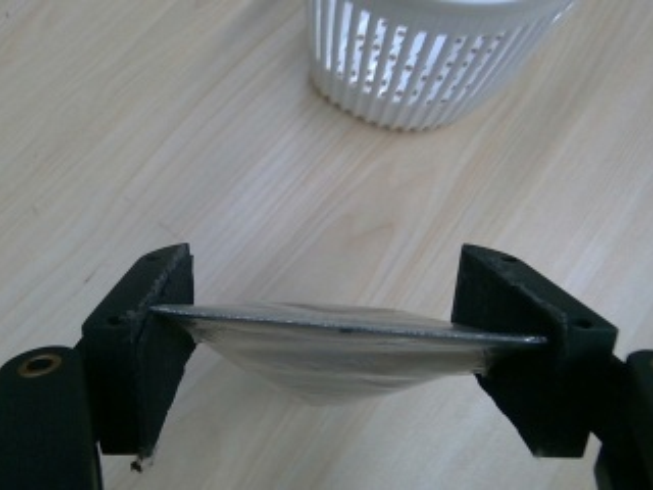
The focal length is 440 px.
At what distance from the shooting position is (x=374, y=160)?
0.255 m

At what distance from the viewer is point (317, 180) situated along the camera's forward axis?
24.9cm

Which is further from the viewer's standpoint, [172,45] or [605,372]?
[172,45]

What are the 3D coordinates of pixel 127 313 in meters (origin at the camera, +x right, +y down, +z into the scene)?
(-0.032, 0.011, 0.069)

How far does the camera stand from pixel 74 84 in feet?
0.842

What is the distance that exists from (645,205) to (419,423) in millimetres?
175

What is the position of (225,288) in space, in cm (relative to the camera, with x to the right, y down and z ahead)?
(-5.3, 2.3, 22.8)

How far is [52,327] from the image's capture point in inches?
8.45

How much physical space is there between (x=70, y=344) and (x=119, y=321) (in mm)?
179

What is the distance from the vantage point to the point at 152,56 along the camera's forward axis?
0.266 m

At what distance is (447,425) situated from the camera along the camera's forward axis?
21.8 cm

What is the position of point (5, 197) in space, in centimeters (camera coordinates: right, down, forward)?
(-18.1, -2.7, 23.3)

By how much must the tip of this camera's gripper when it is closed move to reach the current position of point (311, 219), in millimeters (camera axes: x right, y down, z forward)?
(-8, -21, 128)

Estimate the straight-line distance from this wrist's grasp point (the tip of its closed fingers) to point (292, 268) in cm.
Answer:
12.1

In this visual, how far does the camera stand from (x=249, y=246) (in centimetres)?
23.5

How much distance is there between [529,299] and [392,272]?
0.516 feet

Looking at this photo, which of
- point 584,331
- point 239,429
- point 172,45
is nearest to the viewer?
point 584,331

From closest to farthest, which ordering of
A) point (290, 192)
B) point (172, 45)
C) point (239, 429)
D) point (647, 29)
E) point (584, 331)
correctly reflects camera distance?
point (584, 331)
point (239, 429)
point (290, 192)
point (172, 45)
point (647, 29)

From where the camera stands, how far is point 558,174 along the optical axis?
0.856ft

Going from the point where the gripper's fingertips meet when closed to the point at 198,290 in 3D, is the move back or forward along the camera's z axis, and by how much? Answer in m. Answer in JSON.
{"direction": "forward", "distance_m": 0.112}

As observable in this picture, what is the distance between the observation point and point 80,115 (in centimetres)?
25.1

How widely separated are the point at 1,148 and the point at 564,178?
324 millimetres

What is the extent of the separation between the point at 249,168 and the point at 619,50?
240 millimetres

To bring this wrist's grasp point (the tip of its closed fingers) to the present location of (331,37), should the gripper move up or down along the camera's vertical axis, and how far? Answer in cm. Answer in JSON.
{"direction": "up", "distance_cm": 10.5}

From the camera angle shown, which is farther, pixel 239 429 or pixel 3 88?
pixel 3 88

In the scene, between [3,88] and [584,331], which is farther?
[3,88]

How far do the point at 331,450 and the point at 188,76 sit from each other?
0.224 meters
